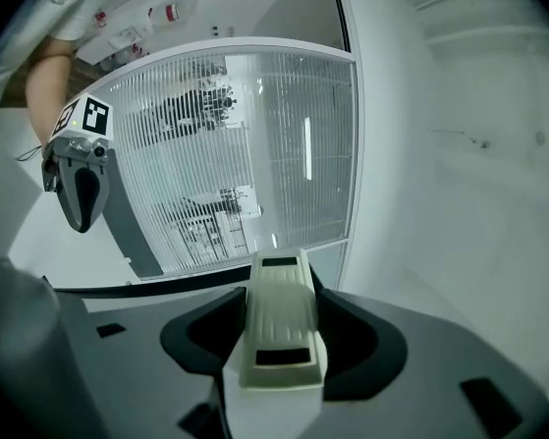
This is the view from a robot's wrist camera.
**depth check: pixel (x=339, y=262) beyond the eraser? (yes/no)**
Yes.

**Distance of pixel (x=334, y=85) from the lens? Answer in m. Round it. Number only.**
0.63

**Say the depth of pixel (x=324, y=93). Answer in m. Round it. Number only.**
0.65

